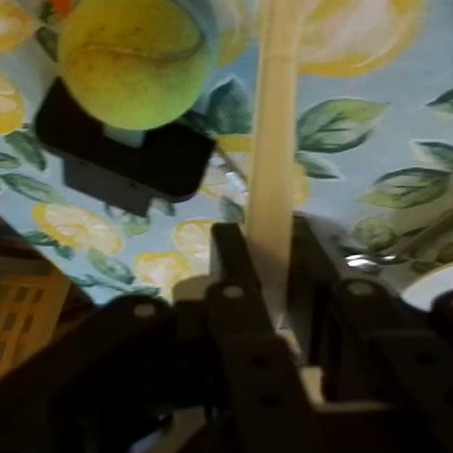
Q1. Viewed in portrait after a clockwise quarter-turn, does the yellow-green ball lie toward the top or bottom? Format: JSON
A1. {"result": "top"}

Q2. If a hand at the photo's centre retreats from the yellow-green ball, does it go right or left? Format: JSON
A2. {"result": "right"}

